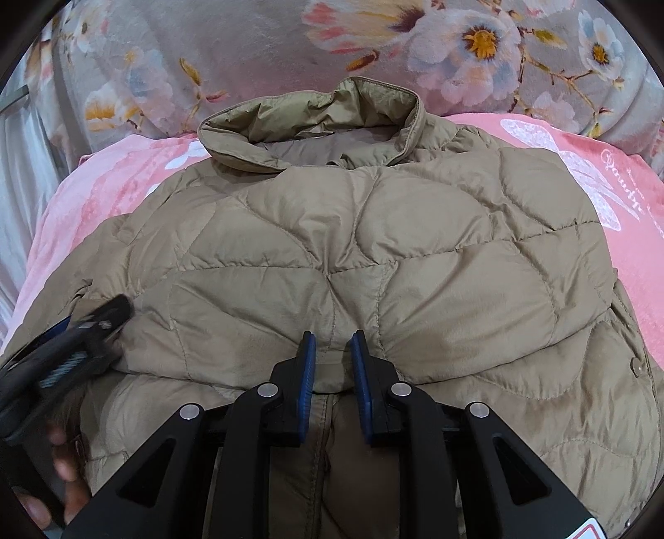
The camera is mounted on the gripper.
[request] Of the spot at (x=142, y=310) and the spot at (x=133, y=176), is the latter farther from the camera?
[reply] Yes
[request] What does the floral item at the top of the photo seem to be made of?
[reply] Fabric
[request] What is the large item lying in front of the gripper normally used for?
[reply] Wearing to keep warm
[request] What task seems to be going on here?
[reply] Handling or folding a jacket
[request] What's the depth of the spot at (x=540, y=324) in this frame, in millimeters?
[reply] Estimated at 93 millimeters.
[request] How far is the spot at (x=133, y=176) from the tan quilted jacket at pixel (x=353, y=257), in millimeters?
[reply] The distance is about 442 millimeters.
